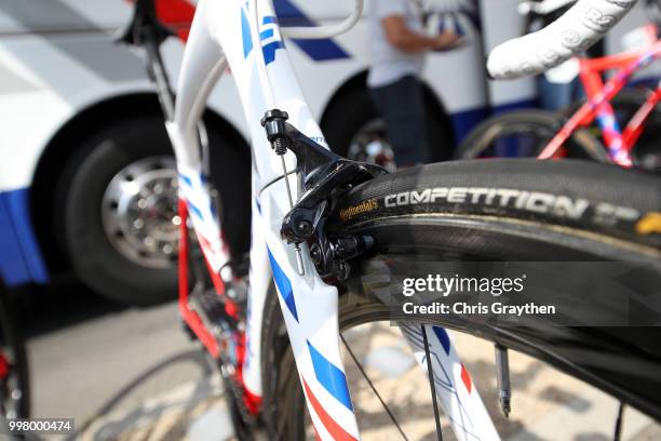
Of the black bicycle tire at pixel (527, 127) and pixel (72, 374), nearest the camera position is pixel (72, 374).
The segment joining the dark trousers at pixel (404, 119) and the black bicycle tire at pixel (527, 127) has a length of 0.64m.
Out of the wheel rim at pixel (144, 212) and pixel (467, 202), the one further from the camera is the wheel rim at pixel (144, 212).
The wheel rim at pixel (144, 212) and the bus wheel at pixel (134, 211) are 0.05m apart.
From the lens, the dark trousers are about 3.43m away.
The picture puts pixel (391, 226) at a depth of 1.51m.
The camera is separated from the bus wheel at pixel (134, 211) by 3.31m.
